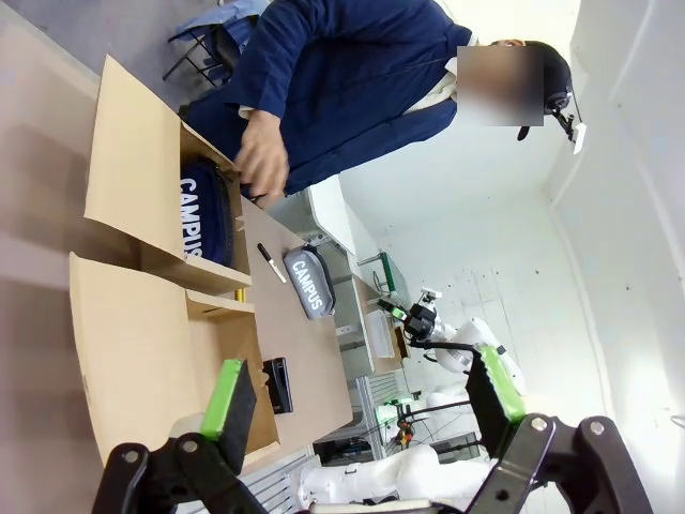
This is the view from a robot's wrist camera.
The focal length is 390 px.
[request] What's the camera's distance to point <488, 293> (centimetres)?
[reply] 354.5
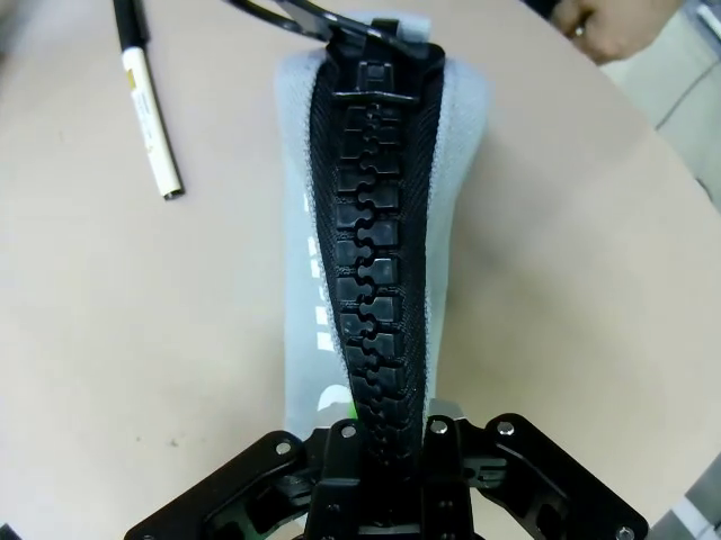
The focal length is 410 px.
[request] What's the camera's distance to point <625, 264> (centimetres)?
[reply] 17.6
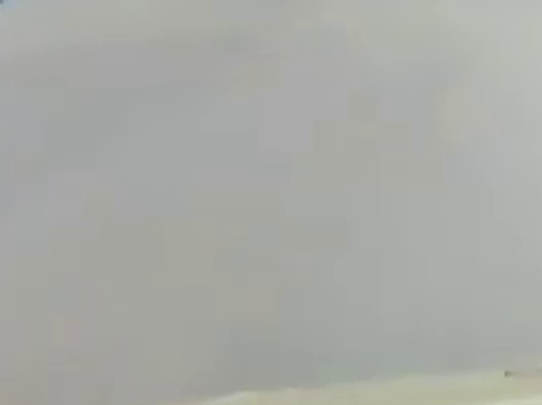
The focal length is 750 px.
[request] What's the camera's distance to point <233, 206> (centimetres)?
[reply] 40.2
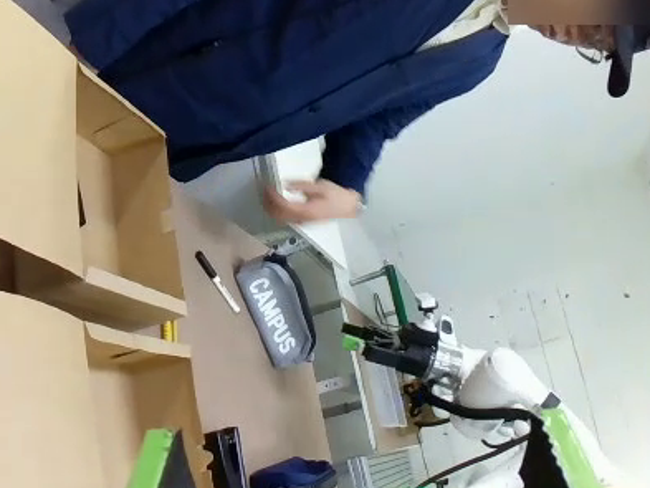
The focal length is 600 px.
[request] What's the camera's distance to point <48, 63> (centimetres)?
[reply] 50.8
